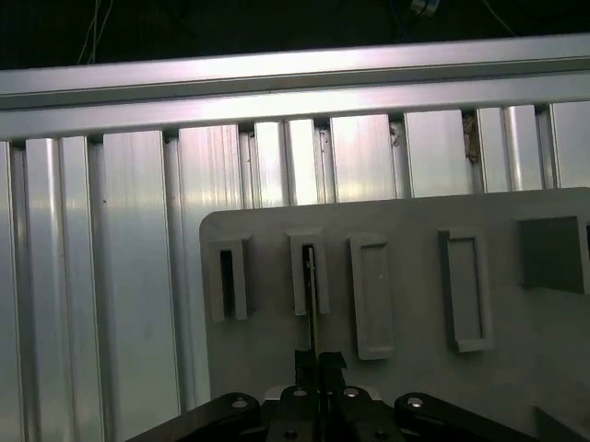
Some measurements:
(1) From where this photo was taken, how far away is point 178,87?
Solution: 193 mm
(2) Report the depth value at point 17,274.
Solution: 187 mm
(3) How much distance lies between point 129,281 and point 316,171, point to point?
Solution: 113 mm
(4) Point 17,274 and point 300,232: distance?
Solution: 148 mm
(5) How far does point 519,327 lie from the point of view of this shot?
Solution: 183 mm
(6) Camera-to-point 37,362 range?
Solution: 186 mm
